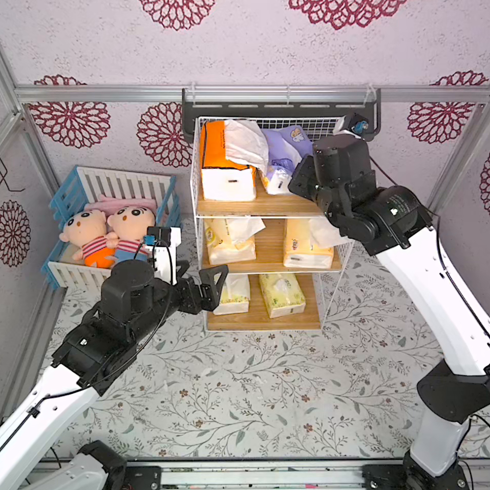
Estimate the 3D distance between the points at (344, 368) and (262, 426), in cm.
24.1
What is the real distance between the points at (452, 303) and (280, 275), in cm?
57.9
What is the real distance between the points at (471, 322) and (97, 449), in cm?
62.9
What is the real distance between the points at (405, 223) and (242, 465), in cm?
60.5
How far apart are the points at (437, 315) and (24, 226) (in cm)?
100.5
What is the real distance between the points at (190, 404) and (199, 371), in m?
0.080
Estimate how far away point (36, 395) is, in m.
0.456
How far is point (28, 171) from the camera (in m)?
1.057
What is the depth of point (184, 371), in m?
0.912
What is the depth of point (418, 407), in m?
0.862
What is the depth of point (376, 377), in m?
0.903
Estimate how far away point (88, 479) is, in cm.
60.6
